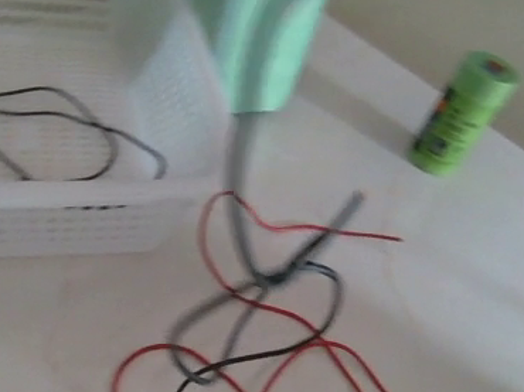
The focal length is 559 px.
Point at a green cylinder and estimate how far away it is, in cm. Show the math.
Pixel: (465, 112)
Endpoints: (439, 97), (483, 131)
Span in pixels = √((483 − 439)² + (131 − 97)²) = 56 px
Real span ≈ 5.0 cm
Depth = focal length × real span / span in pixels = 559 × 5.0 / 56 = 49.9 cm
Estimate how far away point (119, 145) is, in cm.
47.4
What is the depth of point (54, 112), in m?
0.47
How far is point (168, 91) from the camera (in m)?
0.44
